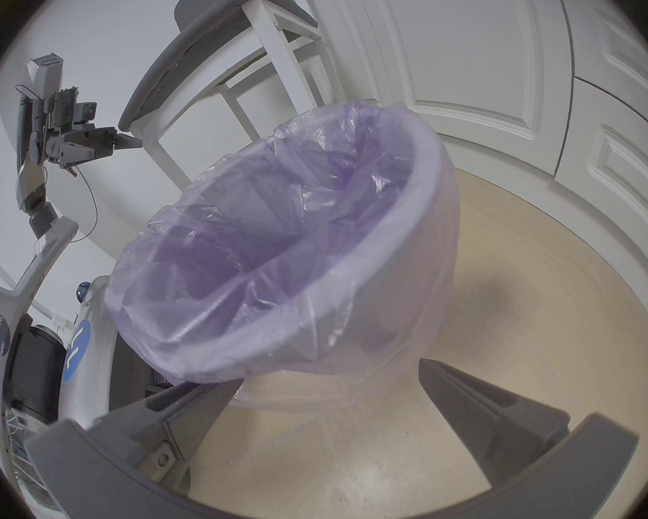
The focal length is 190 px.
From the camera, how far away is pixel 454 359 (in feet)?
0.645

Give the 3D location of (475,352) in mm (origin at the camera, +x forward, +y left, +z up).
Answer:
(188, -194, -116)

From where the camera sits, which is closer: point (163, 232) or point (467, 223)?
point (163, 232)

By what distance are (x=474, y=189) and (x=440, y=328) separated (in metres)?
0.306

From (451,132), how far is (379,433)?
1.817 ft

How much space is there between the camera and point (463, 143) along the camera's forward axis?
0.320 meters

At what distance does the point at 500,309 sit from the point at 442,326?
0.088 m

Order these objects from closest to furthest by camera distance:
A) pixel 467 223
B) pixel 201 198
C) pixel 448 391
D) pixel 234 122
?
1. pixel 448 391
2. pixel 201 198
3. pixel 467 223
4. pixel 234 122

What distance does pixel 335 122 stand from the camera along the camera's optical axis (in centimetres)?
14.7

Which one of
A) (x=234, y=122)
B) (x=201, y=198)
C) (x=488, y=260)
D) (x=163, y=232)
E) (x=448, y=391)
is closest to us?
(x=448, y=391)

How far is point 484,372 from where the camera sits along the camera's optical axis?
16.8 centimetres

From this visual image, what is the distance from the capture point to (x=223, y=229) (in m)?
0.184

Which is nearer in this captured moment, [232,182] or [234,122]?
[232,182]

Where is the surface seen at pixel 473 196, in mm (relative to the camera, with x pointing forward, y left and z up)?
(317, -302, 130)

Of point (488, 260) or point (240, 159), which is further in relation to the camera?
point (488, 260)

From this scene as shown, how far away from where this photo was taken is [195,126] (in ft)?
1.575

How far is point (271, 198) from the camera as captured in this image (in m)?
0.197

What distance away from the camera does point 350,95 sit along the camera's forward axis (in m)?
0.520

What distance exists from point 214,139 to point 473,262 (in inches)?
30.80

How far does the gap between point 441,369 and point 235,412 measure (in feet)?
1.096

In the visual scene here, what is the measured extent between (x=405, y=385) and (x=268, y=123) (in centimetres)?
81.8

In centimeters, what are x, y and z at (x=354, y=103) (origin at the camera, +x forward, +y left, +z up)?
(13.3, -2.5, 13.0)

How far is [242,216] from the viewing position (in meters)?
0.191
